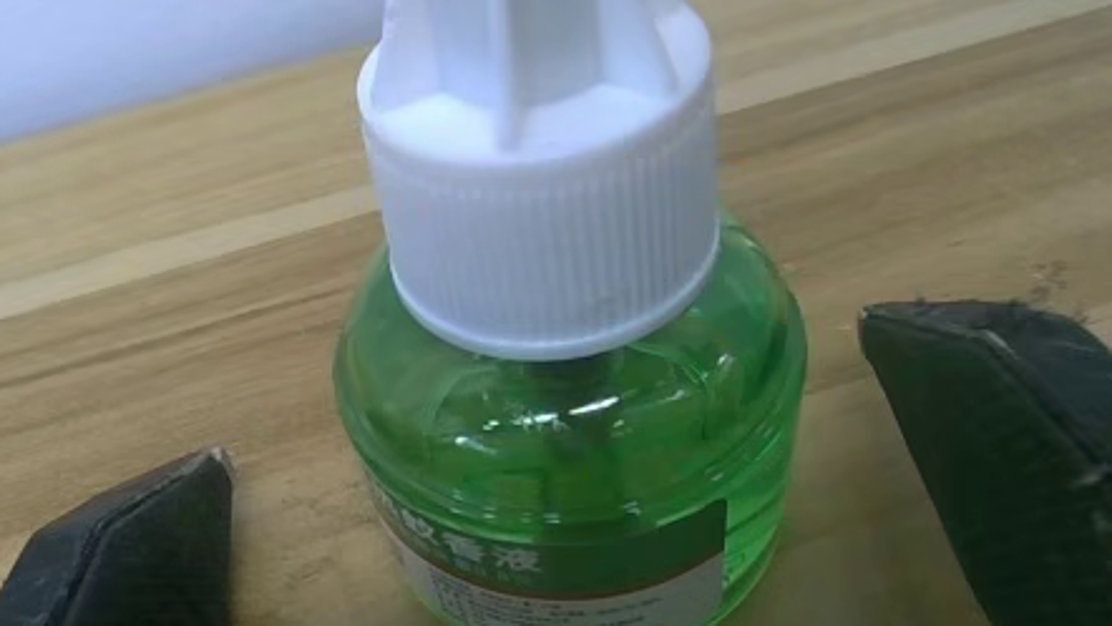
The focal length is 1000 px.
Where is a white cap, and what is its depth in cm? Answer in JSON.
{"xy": [532, 89], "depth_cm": 6.2}
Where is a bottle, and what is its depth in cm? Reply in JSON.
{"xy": [572, 353], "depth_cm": 7.5}
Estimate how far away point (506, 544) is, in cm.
8.4
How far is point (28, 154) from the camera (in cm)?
17.5
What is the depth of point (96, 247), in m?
0.15
